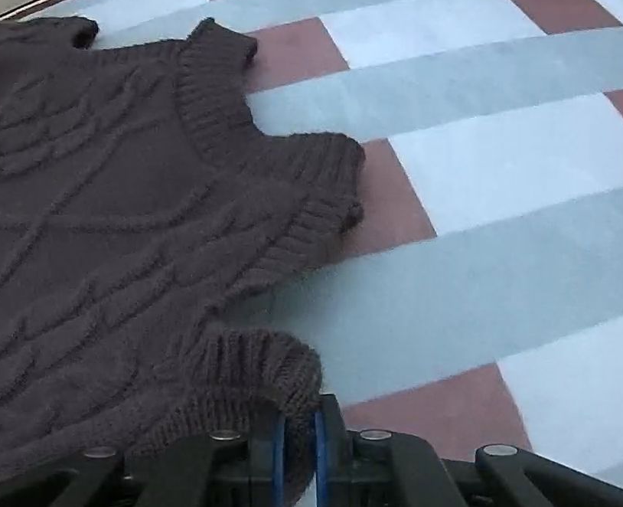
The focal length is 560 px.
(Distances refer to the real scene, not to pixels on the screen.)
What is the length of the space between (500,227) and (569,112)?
0.10 m

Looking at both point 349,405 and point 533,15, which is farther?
point 533,15

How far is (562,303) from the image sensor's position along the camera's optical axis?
0.22 metres

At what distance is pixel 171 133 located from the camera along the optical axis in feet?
0.88

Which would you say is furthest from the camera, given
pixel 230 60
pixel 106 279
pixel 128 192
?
pixel 230 60

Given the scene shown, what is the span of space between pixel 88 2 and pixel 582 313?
43.7cm

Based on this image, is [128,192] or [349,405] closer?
[349,405]

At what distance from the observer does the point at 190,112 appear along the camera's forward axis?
0.899 feet

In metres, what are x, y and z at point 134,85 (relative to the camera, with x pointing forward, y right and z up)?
(0.287, -0.093, 0.090)

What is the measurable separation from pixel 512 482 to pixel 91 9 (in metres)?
0.47

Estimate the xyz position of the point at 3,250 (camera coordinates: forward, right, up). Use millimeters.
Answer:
(220, -131, 3)

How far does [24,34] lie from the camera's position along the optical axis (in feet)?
1.13

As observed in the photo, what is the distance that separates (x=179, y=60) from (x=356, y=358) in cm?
18.9

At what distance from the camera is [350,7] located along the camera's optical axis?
370 millimetres

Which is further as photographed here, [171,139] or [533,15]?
[533,15]

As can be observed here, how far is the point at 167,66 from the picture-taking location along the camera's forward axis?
0.29 metres

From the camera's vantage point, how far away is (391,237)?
0.25 m

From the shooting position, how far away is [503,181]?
10.27 inches

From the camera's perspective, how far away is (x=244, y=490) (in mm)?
90

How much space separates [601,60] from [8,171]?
0.35m

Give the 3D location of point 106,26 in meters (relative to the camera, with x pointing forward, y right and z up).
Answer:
(0.398, -0.155, 0.176)

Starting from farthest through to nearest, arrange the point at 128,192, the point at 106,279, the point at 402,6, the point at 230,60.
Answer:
the point at 402,6 > the point at 230,60 > the point at 128,192 > the point at 106,279
